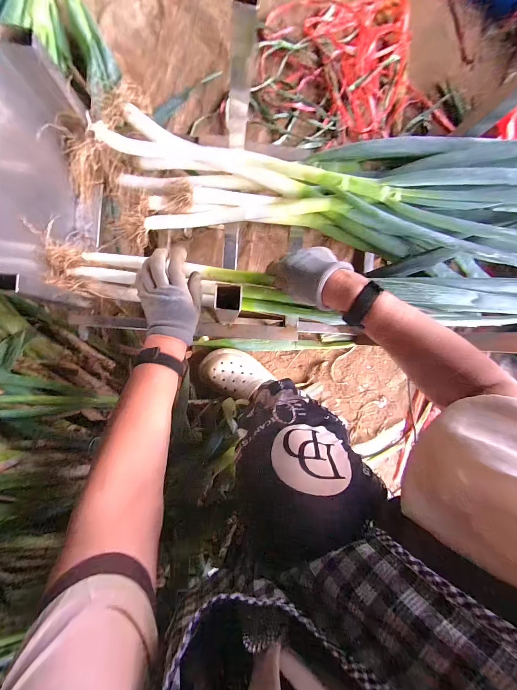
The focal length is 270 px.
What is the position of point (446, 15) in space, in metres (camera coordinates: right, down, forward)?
(0.501, -0.877, 0.727)

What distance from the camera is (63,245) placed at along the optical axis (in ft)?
1.41

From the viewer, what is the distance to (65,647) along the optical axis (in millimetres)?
176

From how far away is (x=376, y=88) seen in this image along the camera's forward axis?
0.69m

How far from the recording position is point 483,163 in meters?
0.39

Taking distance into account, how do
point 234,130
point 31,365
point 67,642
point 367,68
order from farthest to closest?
point 367,68 → point 31,365 → point 234,130 → point 67,642

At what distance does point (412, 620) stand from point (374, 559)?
2.9 centimetres

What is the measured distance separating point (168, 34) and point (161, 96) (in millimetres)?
141

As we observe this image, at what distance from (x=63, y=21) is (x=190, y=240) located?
504 millimetres

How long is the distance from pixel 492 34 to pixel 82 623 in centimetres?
131.3

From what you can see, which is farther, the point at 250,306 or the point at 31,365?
the point at 31,365

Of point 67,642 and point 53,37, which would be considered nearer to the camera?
point 67,642

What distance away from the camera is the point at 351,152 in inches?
17.02

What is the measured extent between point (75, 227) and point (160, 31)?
562 mm

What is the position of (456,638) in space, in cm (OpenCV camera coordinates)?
(9.1, 13.5, 12.6)

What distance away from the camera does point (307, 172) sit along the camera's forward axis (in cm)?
43.1

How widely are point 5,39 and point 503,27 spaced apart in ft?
3.51

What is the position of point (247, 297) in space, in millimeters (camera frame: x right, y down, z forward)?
(-19, -81, 468)

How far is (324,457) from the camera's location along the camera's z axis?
0.25 m

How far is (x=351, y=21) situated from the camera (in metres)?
0.66

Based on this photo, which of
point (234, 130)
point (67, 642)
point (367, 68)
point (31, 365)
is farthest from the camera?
point (367, 68)

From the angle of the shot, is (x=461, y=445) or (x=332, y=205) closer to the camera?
(x=461, y=445)

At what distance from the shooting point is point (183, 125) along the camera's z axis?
65.3 cm
